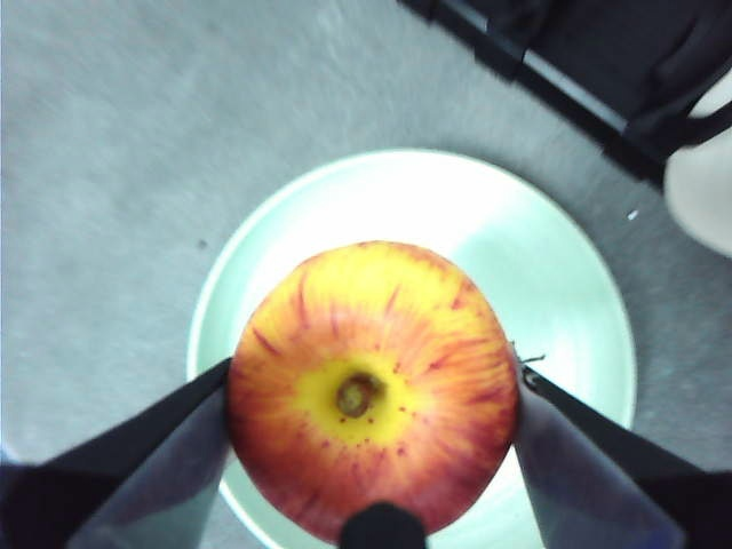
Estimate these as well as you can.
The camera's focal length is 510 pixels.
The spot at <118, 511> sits 0.077m from the camera.
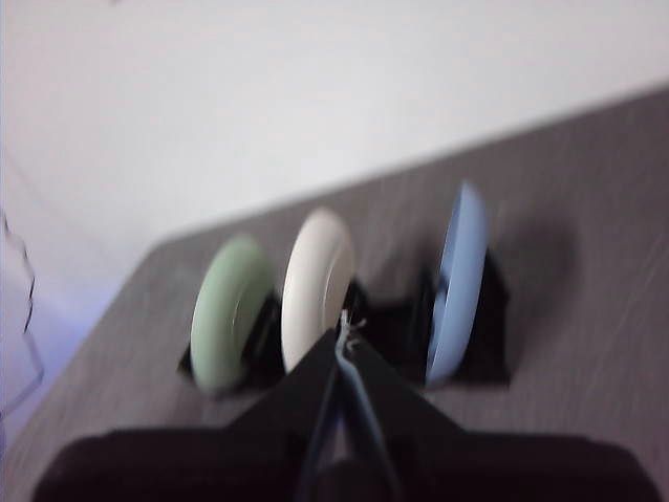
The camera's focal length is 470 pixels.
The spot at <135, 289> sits 1.027m from the camera.
